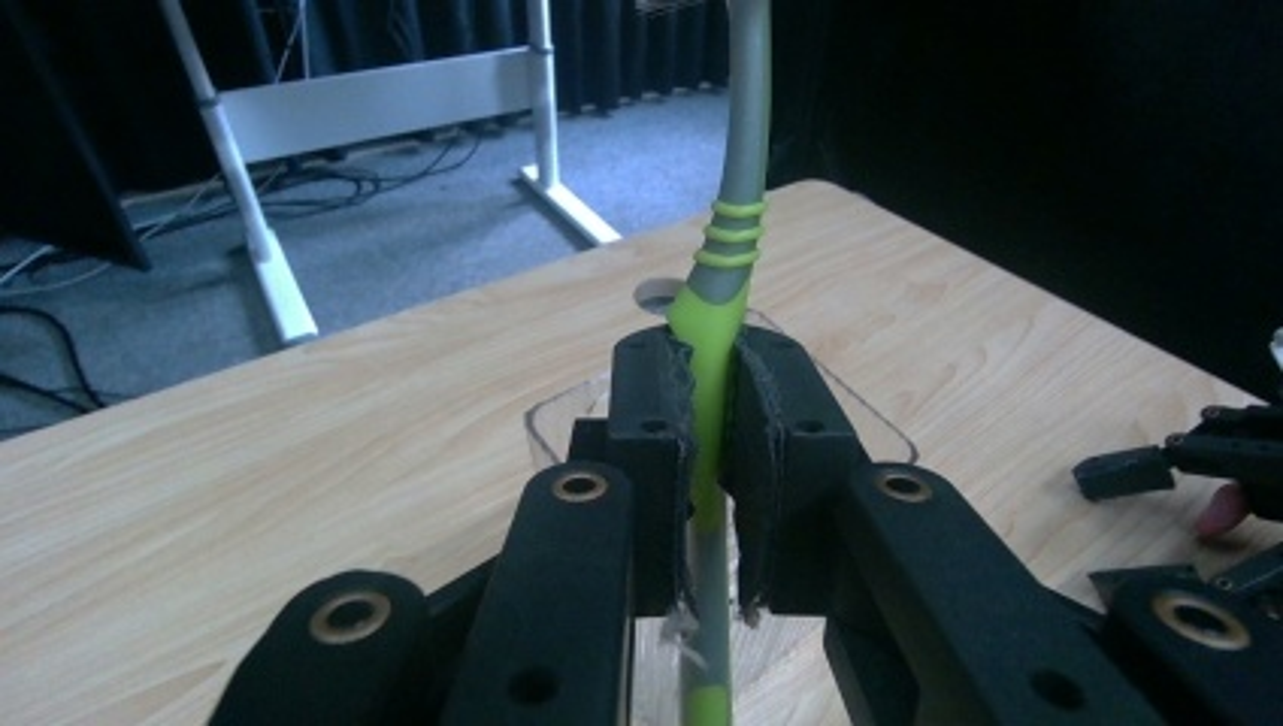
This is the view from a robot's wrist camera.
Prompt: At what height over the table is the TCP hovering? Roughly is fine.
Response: The fingertips are 197 millimeters off the table.

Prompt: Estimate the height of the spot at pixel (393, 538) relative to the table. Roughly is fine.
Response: Relative to the table, the height of the spot at pixel (393, 538) is 0 millimeters.

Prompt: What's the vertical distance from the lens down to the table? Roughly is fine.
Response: The lens's height over the table is 275 millimeters.

